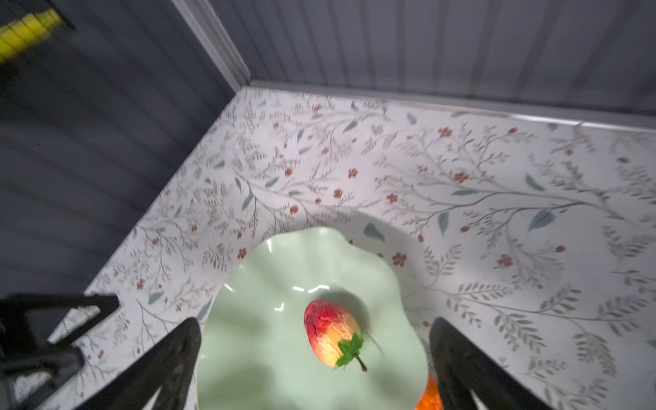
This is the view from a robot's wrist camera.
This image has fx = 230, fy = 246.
Q1. Do you have the red strawberry in sight? Write 1 for yes and 0 for no.
A1. 1

